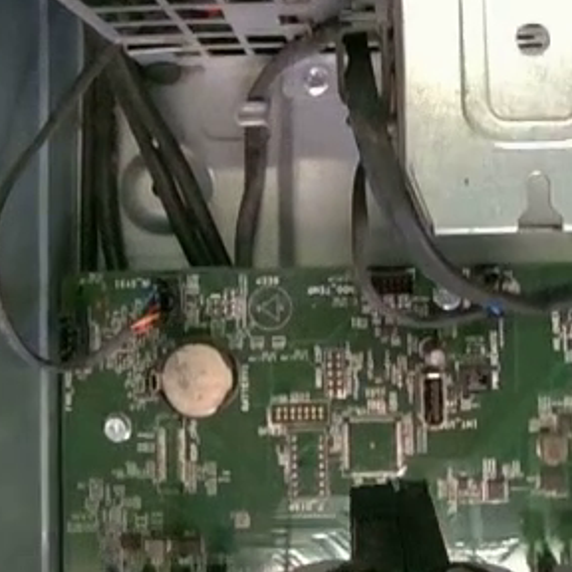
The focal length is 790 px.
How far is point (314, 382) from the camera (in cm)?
22.4
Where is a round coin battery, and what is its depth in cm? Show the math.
Location: (195, 380)
Edges: (166, 357), (224, 400)
Span in pixels = sqrt((224 - 166)^2 + (400 - 357)^2) = 72 px
Physical span ≈ 2.0 cm
Depth = focal length * physical span / span in pixels = 790 * 2.0 / 72 = 21.9 cm
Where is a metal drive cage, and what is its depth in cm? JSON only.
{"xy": [531, 4], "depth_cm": 14.6}
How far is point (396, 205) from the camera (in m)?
0.15
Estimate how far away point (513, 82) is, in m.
0.15
